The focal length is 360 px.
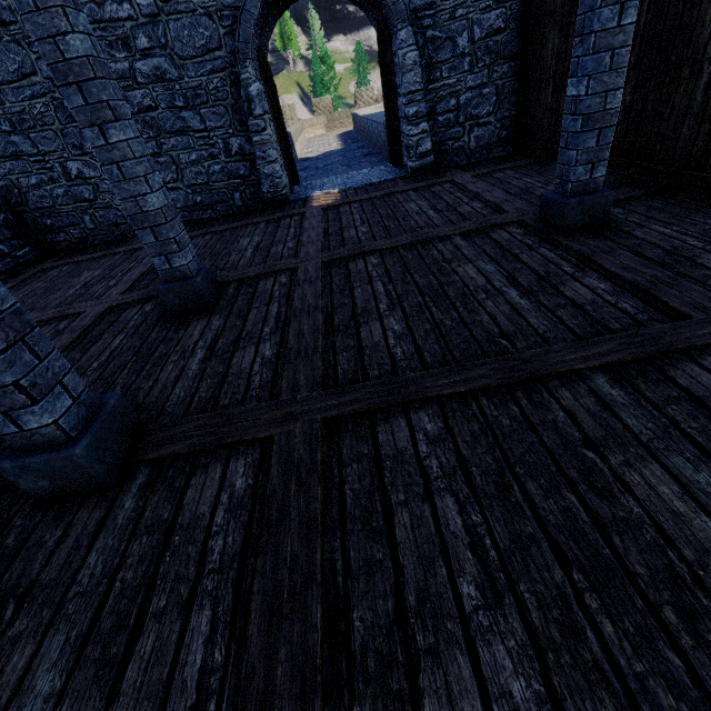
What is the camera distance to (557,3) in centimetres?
581

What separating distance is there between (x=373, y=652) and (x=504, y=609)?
536 mm

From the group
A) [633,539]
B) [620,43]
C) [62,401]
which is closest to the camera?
[633,539]

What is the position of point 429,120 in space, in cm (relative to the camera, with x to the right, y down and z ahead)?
(159, -506, 765)

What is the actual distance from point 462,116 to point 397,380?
7.65m

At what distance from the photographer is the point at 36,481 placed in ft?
7.06

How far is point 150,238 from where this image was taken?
3.79 metres

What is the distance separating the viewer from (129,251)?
7.35 meters

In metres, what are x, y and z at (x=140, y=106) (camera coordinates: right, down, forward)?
(-4.31, -5.00, 7.13)

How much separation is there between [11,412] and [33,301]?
5293mm

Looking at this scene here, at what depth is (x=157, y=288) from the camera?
160 inches

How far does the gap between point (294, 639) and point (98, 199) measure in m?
9.81

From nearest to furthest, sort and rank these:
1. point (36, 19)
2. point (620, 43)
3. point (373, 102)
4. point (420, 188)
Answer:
point (36, 19) → point (620, 43) → point (420, 188) → point (373, 102)

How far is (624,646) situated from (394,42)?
30.1ft

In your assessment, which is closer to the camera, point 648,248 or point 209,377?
point 209,377

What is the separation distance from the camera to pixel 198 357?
3.39 metres

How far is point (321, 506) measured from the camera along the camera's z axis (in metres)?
1.87

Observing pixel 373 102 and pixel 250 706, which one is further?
pixel 373 102

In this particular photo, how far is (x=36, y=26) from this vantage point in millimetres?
2816

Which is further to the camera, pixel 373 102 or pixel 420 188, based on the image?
pixel 373 102

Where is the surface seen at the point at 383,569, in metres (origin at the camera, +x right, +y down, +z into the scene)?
(0.13, 0.96, 1.59)

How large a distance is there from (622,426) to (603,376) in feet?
1.38

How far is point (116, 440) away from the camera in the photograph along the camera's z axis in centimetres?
233
